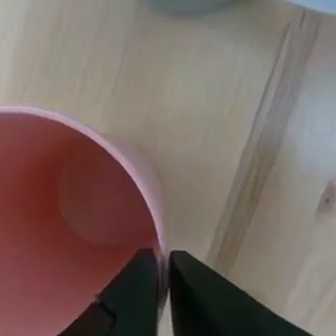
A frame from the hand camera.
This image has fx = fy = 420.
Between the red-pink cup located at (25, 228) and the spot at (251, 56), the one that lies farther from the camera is the spot at (251, 56).
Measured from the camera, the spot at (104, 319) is 65mm away.
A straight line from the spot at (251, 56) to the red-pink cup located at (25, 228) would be 145mm long.
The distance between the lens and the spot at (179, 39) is 230mm.
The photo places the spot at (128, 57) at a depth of 233mm.
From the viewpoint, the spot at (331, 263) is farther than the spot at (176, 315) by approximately 180mm.
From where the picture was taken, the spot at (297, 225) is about 271mm away.
